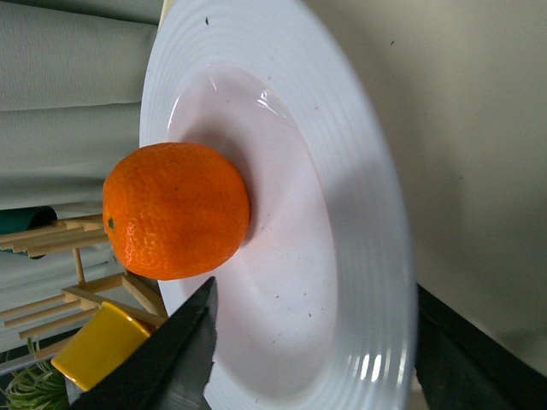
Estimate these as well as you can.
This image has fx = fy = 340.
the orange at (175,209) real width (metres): 0.067
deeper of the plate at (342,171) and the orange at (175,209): orange
